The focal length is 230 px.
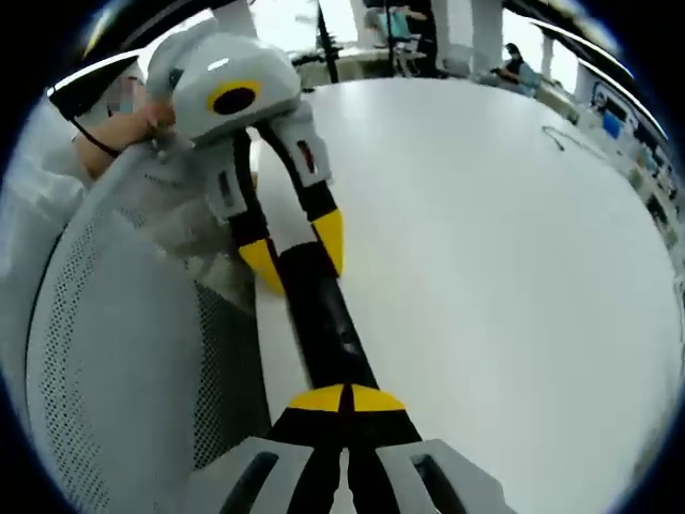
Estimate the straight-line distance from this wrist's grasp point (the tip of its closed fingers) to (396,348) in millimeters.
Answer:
31

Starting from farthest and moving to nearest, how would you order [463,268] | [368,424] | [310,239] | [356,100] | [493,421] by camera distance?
[356,100]
[310,239]
[463,268]
[493,421]
[368,424]

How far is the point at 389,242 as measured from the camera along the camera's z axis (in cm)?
18.7

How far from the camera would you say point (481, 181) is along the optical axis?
0.22 metres

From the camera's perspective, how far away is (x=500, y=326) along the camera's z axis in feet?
0.46

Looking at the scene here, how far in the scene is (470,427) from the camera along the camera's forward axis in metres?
0.11

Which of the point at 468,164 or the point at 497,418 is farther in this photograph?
the point at 468,164

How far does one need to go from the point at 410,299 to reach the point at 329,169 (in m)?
0.11

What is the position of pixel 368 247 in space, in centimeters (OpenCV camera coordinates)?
(2.1, -2.3, 18.7)

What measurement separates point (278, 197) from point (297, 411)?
218 mm

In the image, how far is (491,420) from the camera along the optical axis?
108mm

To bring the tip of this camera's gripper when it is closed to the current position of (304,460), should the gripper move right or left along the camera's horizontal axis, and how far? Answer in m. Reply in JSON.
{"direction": "left", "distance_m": 0.022}

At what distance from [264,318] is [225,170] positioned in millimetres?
113

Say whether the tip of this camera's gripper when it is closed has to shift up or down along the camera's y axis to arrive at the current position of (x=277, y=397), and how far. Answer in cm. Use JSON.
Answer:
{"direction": "down", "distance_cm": 2.9}

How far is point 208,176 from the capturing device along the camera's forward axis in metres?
0.13

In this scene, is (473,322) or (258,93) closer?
(258,93)

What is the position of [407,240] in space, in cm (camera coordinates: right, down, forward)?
(5.4, -3.0, 18.6)

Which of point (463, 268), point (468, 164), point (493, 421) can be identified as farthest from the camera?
point (468, 164)

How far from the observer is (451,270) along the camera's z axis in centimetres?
16.8

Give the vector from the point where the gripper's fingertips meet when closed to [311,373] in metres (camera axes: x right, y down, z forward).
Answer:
(-0.032, 0.007, 0.008)

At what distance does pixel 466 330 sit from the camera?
14.3 centimetres

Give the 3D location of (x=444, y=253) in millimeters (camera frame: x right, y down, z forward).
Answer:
(84, -19, 176)

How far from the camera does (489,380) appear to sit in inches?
4.82

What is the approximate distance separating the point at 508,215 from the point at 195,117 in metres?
0.28

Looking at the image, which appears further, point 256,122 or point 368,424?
point 256,122

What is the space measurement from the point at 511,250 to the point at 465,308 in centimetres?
8.3

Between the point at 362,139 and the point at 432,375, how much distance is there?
0.30 meters
